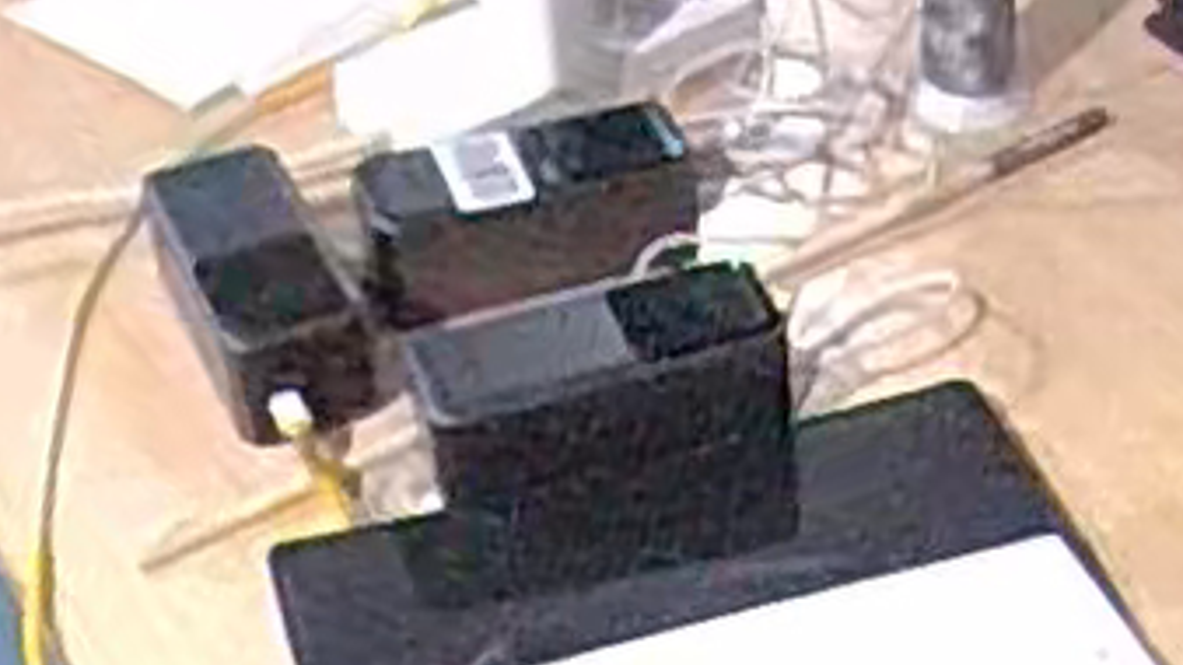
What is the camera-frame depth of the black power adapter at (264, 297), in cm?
85.1
